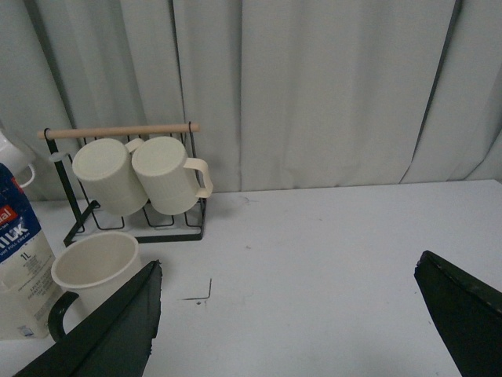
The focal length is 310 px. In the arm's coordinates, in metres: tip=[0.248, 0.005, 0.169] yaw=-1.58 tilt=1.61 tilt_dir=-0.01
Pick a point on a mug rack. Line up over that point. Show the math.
Mug rack: pixel (141, 129)
Where the gripper would land: below the picture
Gap right in the picture ≈ -0.185 m
Gap up in the picture ≈ 0.402 m
Picture right, in the arm's axes = (cos(yaw), sin(yaw)) = (cos(-1.58), sin(-1.58)) = (-0.009, -1.000)
Picture up, in the arm's axes = (-sin(yaw), cos(yaw)) = (1.000, -0.009)
Move = gap right × picture right + gap up × picture up = -0.185 × (-0.009, -1.000) + 0.402 × (1.000, -0.009) = (0.404, 0.181) m
Target = tip + move = (0.248, 0.005) + (0.404, 0.181) = (0.652, 0.186) m
Distance to move = √(0.404² + 0.181²) = 0.443 m
Lined up before the move (within 0.02 m)? 0.443 ≥ 0.02, so no
